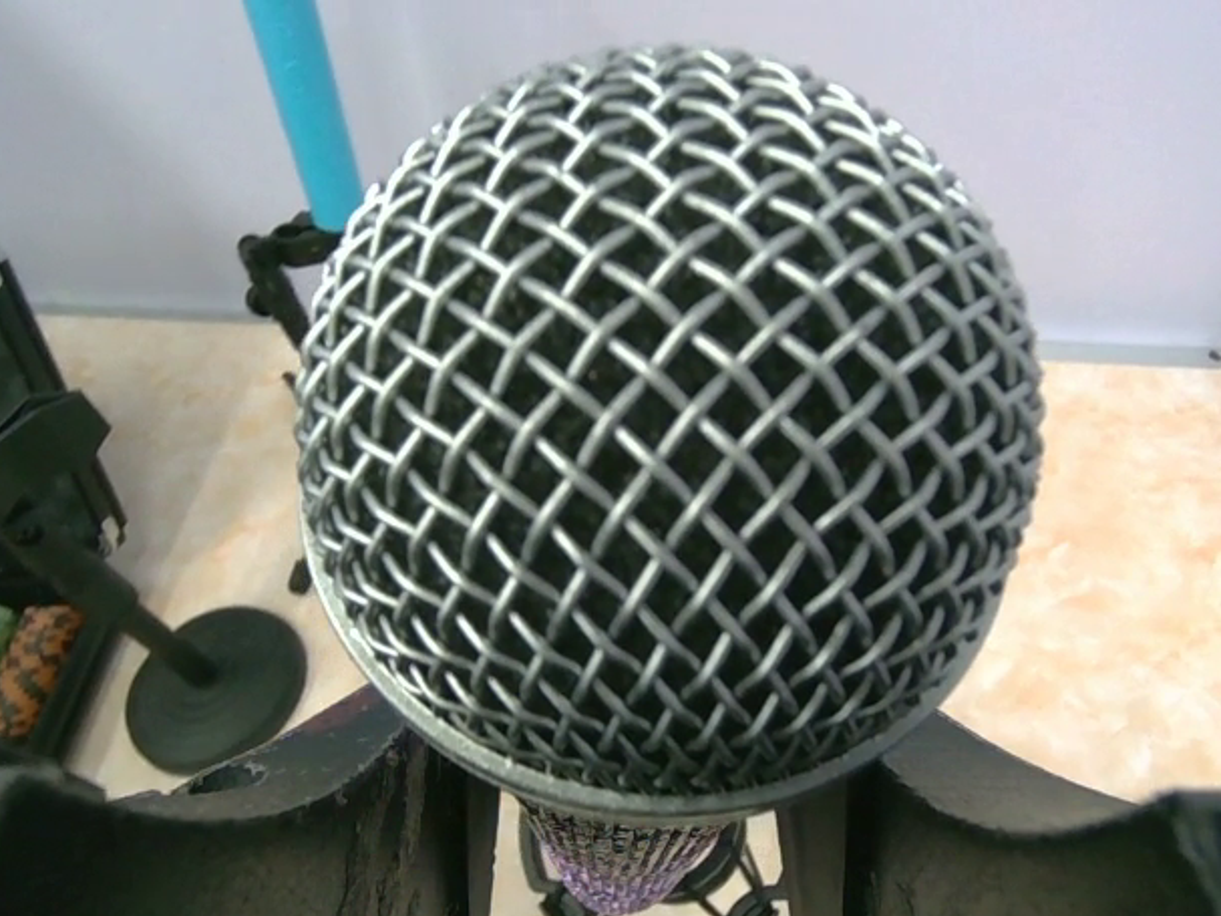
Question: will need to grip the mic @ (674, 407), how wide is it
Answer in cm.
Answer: approximately 6.3 centimetres

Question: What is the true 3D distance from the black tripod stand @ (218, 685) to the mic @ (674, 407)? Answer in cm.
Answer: approximately 55.3 centimetres

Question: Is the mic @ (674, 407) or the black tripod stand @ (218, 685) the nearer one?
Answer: the mic

